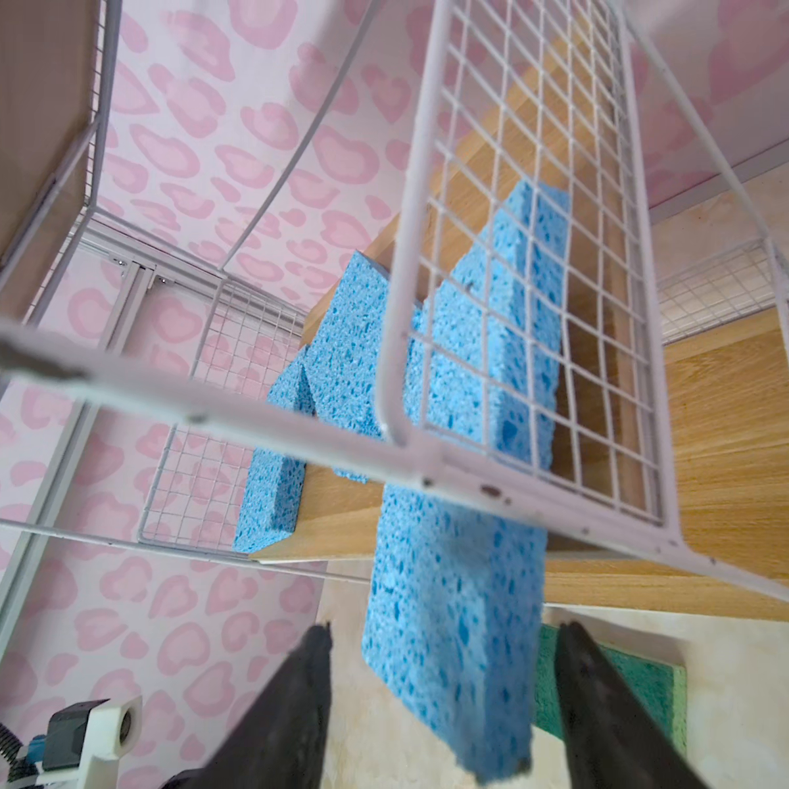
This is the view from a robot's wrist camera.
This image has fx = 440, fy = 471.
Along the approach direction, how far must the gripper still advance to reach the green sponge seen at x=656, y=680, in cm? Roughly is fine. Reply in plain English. Ignoring sideways offset, the green sponge seen at x=656, y=680 is ahead of the fingertips along the tool axis by 12 centimetres.
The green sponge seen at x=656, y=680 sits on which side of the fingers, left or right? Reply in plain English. The side of the gripper that the green sponge seen at x=656, y=680 is on is the right.
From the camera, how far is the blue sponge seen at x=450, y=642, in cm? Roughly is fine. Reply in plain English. The distance between the camera and the blue sponge seen at x=450, y=642 comes out to 9 centimetres.
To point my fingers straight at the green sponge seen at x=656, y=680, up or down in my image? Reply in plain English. To point right at the green sponge seen at x=656, y=680, the image-frame shift for the gripper is down.
